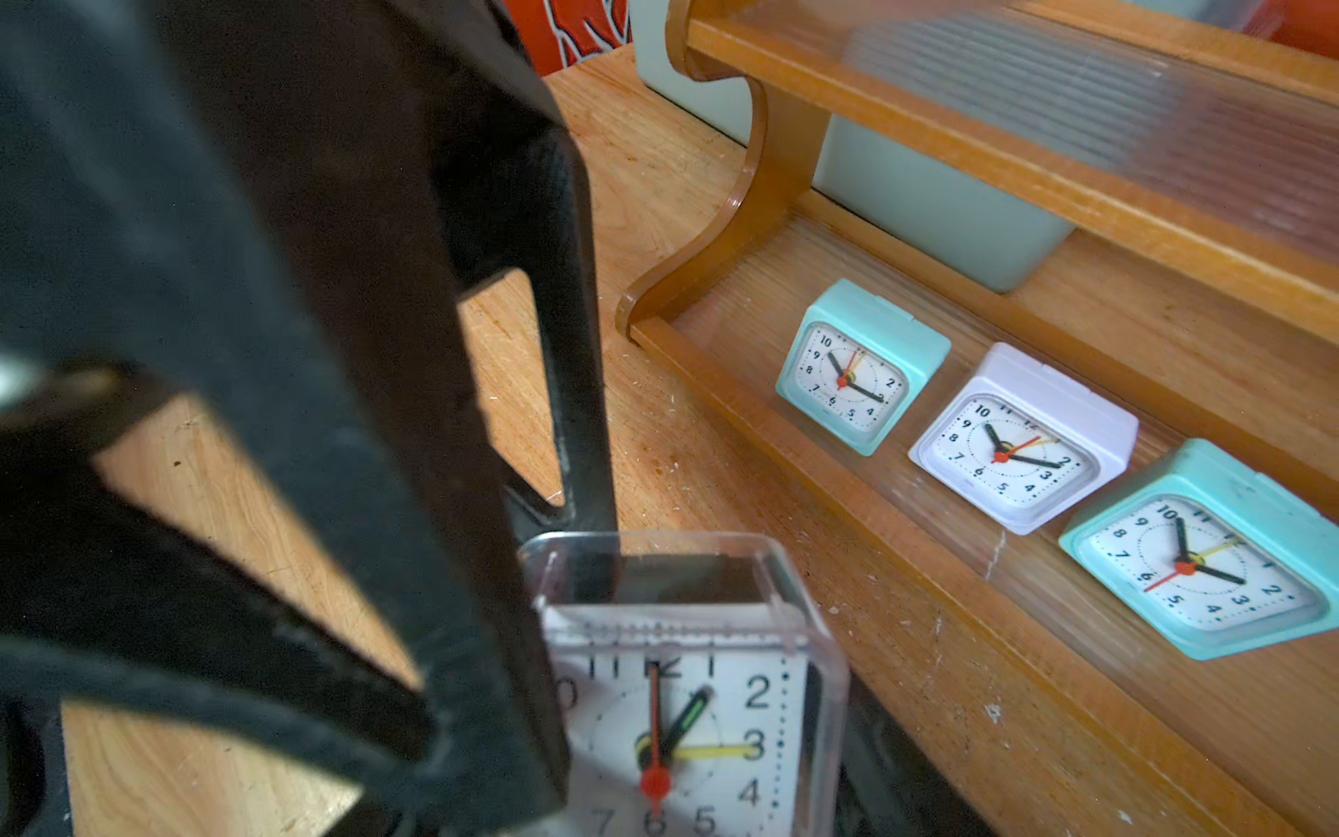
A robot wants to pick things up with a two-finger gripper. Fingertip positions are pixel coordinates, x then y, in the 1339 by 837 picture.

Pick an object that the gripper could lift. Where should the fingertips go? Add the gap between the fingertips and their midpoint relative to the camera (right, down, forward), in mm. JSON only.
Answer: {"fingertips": [[788, 338], [918, 423]], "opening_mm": 73, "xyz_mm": [97, -14, 235]}

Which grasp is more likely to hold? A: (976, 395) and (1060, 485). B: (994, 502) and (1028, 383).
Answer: B

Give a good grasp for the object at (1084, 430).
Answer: [[952, 368], [1094, 523]]

